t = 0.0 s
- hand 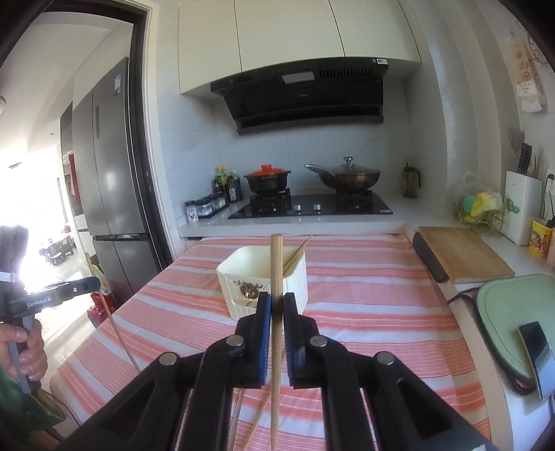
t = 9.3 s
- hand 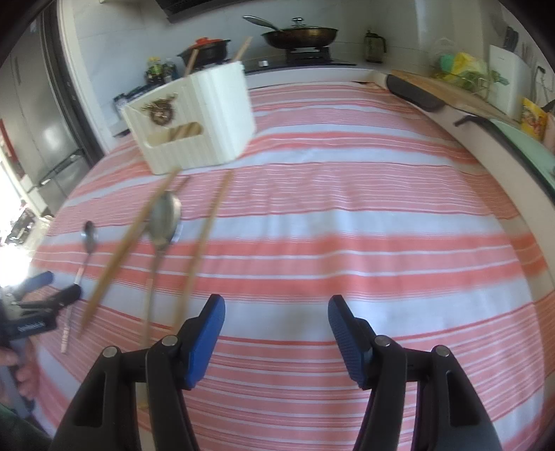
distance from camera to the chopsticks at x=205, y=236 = 0.187 meters
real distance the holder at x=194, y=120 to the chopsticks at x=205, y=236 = 0.145 meters
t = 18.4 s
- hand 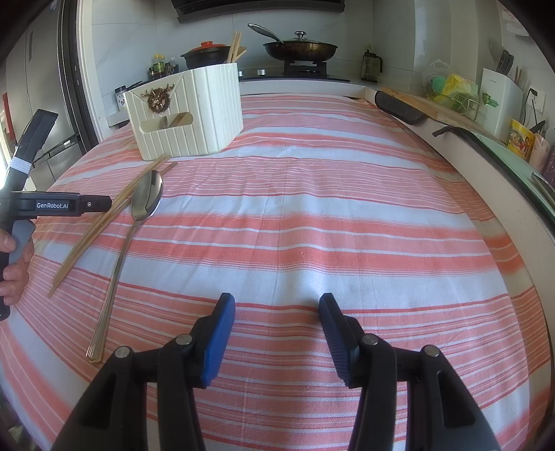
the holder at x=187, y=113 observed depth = 0.240 meters
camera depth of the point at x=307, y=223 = 0.173 meters
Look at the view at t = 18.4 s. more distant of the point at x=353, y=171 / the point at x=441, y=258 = The point at x=353, y=171
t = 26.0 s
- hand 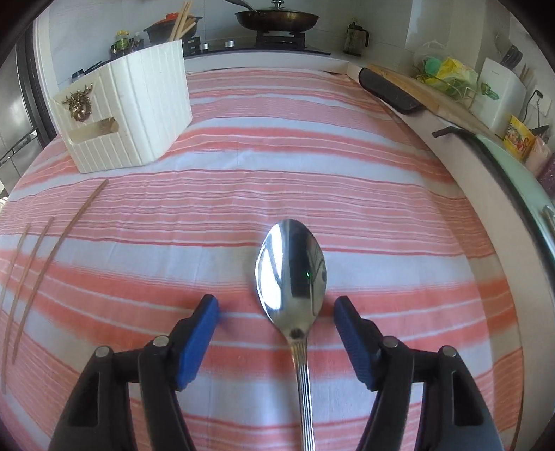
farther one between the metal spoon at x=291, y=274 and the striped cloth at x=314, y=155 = The striped cloth
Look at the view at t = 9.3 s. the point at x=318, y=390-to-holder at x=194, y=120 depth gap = 0.130 meters
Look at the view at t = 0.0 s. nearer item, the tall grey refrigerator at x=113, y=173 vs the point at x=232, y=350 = The point at x=232, y=350
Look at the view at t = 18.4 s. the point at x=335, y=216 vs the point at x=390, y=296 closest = The point at x=390, y=296
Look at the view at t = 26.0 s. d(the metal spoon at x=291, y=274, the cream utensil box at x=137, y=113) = 0.200 meters
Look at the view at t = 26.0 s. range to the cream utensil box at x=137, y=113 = 0.155 meters
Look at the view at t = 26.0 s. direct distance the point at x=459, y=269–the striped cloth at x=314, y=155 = 0.178 meters
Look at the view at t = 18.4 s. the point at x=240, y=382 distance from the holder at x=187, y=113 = 0.291 meters
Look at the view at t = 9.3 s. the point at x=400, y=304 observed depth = 0.119 meters
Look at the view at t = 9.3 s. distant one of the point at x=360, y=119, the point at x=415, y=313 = The point at x=360, y=119
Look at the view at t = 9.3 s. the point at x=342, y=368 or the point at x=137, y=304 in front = The point at x=342, y=368
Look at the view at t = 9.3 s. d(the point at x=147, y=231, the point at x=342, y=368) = 0.218 meters
